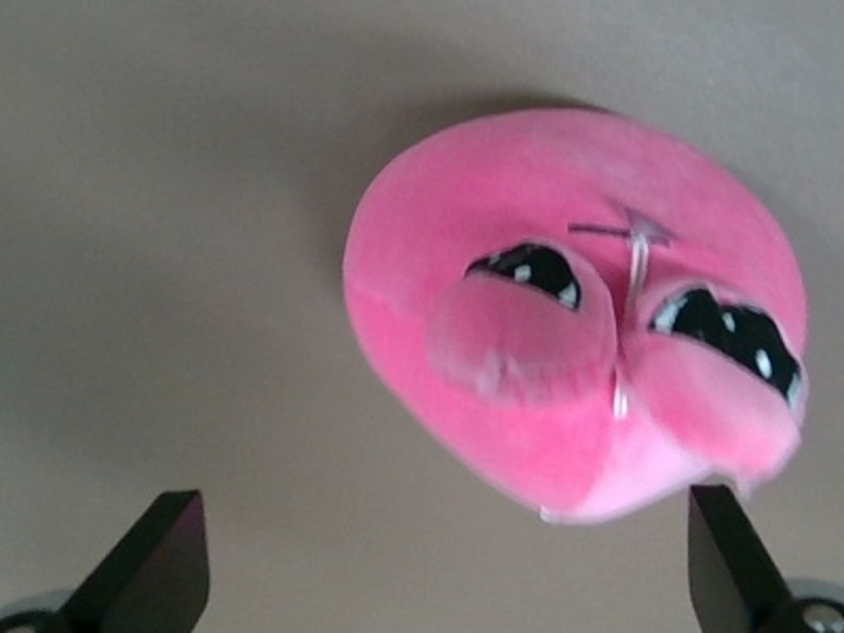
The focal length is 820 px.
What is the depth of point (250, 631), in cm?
44.5
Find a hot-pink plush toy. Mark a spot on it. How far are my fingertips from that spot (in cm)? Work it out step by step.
Where the fingertips would meet: pixel (449, 499), depth ~ 16.4 cm
Hot-pink plush toy: pixel (574, 294), depth ~ 22.6 cm
Forward = object depth - fingertip depth = 22.6 - 16.4 = 6.2 cm
Right of the fingertips ~ 3.1 cm
Down from the fingertips ~ -3.4 cm
Straight-line distance = sqrt(forward**2 + right**2 + down**2) = sqrt(6.2**2 + 3.1**2 + (-3.4)**2) = 7.7 cm
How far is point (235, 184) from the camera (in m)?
0.39
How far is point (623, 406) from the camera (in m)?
0.23
